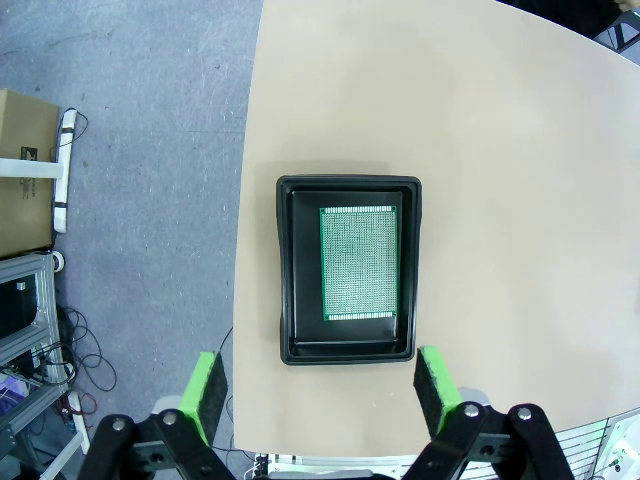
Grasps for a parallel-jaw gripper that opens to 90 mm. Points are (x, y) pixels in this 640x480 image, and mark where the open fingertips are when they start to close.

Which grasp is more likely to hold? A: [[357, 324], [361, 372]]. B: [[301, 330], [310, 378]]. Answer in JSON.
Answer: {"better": "A", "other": "off_balance"}

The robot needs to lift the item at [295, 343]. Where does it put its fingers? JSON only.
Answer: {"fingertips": [[351, 270], [421, 269]]}

